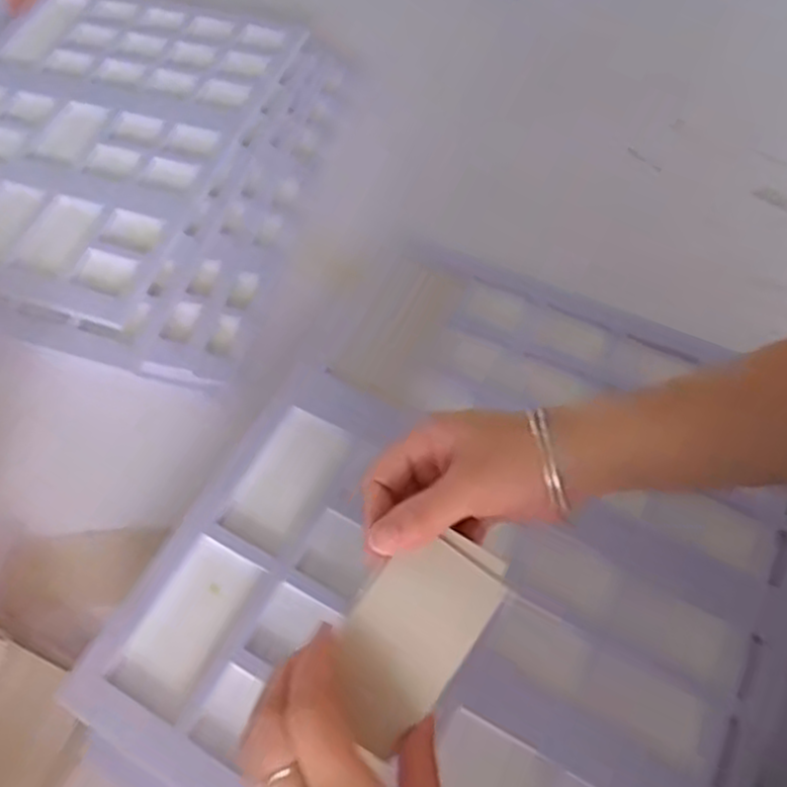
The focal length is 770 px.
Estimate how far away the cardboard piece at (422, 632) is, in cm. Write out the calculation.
Edges: (484, 549), (358, 745)
Actual size ≈ 11.0 cm
Apparent size = √((484 - 358)² + (745 - 549)²) = 233 px
Depth = focal length · actual size / apparent size = 770 · 11.0 / 233 = 36.4 cm
